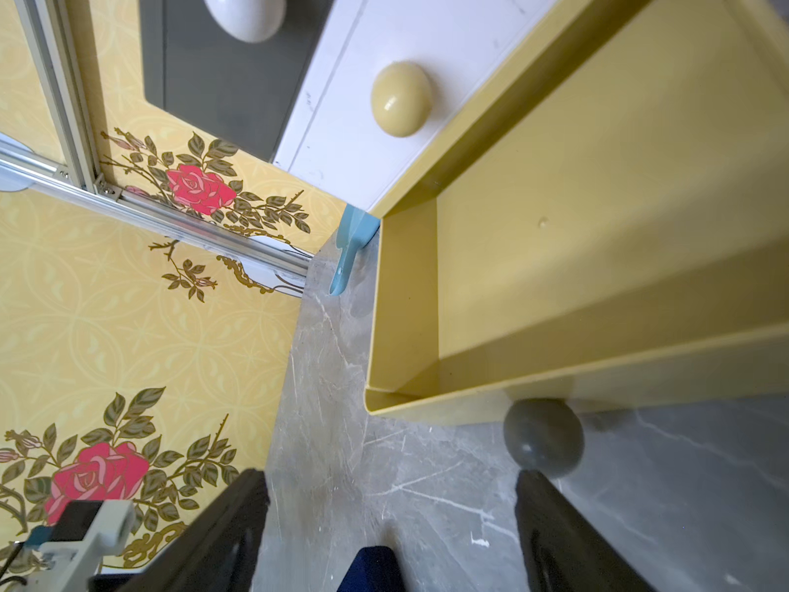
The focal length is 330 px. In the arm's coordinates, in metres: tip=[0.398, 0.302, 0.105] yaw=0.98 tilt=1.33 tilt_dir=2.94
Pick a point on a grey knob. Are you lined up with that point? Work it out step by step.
Grey knob: at (544, 438)
Where the gripper would land if lowered straight down: (589, 516)
Error right in the image ≈ 0.015 m, ignoring height (the point only appears left of the landing spot because of the viewpoint)
Error up in the image ≈ 0.019 m
Image right, in the arm's axes = (cos(yaw), sin(yaw)) = (cos(0.98), sin(0.98)) = (0.557, 0.830)
Image up, in the arm's axes = (-sin(yaw), cos(yaw)) = (-0.830, 0.557)
Move = error right * image right + error up * image up = 0.015 * (0.557, 0.830) + 0.019 * (-0.830, 0.557) = (-0.007, 0.023) m
Target = tip + move = (0.398, 0.302) + (-0.007, 0.023) = (0.391, 0.325) m
Length of the move = sqrt((-0.007)^2 + 0.023^2) = 0.024 m
Lined up (within 0.02 m)? 0.024 >= 0.02, so no
